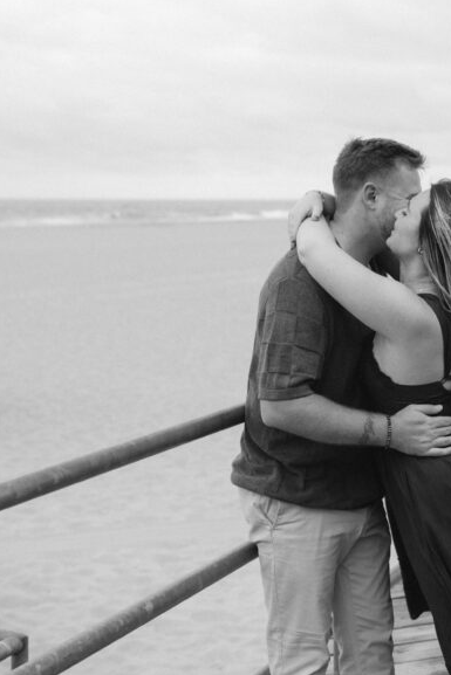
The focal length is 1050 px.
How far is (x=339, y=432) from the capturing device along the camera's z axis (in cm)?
211

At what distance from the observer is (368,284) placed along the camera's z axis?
204cm

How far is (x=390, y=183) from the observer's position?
7.13ft

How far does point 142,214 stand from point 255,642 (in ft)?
215

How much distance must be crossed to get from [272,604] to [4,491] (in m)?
0.80

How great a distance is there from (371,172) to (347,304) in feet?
1.04

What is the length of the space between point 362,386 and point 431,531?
0.33 m

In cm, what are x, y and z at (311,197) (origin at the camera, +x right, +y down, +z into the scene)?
(19, -31, 229)

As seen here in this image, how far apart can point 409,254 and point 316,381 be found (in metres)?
0.33

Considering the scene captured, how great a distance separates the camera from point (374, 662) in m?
2.43

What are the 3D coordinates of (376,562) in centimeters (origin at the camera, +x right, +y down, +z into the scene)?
(34, 51, 240)

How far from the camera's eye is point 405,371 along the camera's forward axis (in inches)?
84.0

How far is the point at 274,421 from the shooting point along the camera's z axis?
2136 millimetres

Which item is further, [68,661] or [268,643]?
[268,643]

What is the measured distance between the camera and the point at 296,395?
209 centimetres

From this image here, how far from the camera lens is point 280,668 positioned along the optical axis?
7.61 ft

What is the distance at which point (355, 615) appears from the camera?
2418 mm

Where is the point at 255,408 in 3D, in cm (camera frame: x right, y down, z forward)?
(7, 15, 229)

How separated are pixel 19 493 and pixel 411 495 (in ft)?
2.66
